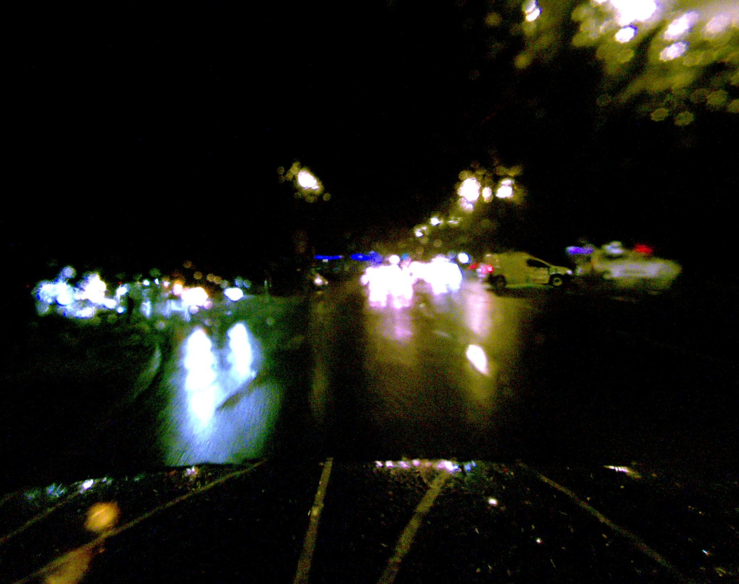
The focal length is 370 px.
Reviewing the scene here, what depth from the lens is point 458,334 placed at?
344 inches

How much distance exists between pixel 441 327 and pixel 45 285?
3872cm

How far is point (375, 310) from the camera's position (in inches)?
535

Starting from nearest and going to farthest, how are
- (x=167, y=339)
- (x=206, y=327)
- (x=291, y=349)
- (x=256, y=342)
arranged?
1. (x=291, y=349)
2. (x=256, y=342)
3. (x=167, y=339)
4. (x=206, y=327)

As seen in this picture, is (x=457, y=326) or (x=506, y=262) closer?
(x=457, y=326)

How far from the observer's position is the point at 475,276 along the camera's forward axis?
20.6 m

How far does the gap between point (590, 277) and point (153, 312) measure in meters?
24.2

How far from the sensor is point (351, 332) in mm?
9460

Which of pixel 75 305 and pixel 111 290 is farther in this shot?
pixel 111 290

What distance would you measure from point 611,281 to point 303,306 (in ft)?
60.8

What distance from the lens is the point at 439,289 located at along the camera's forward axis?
20883 mm

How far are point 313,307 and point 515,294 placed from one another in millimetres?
11197

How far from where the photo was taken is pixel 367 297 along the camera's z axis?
18.8 meters

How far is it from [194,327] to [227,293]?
162cm

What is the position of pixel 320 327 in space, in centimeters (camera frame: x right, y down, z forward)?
(-140, 98, 1039)

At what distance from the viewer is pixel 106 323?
12.2 m

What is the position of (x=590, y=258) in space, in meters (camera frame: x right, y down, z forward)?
(12.93, -2.03, 23.11)

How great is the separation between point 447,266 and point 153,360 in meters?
45.9

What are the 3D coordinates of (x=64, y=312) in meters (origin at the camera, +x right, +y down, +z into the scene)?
(-14.52, 1.02, 16.08)

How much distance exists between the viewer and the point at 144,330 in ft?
28.7

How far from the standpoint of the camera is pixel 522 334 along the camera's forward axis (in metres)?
8.42

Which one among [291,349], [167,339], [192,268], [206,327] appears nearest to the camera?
[291,349]

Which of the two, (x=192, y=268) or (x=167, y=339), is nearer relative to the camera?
(x=167, y=339)
